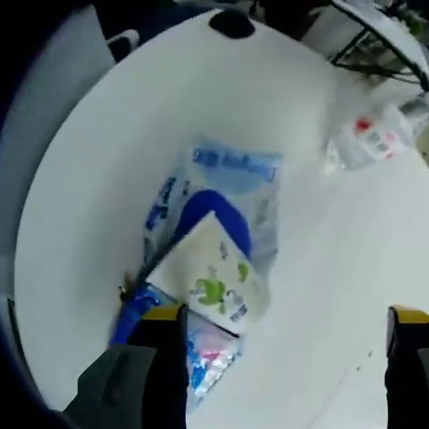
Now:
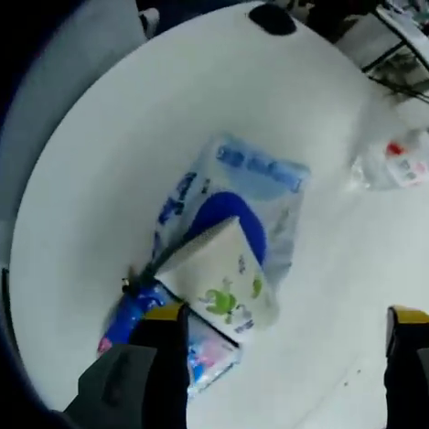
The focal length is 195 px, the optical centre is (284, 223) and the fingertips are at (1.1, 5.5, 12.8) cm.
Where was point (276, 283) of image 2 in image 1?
[265, 271]
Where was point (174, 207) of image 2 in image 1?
[159, 211]
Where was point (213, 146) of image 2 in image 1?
[189, 150]
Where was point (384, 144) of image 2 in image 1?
[353, 122]
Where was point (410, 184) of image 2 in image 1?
[384, 156]
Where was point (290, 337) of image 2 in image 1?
[290, 324]
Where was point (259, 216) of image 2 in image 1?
[239, 209]
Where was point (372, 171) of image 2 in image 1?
[347, 151]
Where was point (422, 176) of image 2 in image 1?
[393, 145]
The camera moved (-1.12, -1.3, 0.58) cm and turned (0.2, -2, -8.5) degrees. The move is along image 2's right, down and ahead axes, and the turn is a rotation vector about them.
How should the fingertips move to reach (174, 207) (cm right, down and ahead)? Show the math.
Match in image 1: (159, 211)
Lens distortion: too large to triangulate
Depth by eye ≈ 15.7 cm
Right of the camera ≈ -10.1 cm
Down from the camera ≈ -1.5 cm
Offset = (right, down, depth) - fingertips = (-10.1, -1.5, 15.7) - (1.1, 5.5, 12.8) = (-11.2, -7.0, 2.9) cm
Between the fingers? no
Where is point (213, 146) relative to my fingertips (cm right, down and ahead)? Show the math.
Match in image 1: (189, 150)
Lens distortion: too large to triangulate
Depth by eye ≈ 17.0 cm
Right of the camera ≈ -6.9 cm
Down from the camera ≈ -7.5 cm
Offset = (right, down, depth) - fingertips = (-6.9, -7.5, 17.0) - (1.1, 5.5, 12.8) = (-8.0, -13.0, 4.2) cm
Between the fingers? no
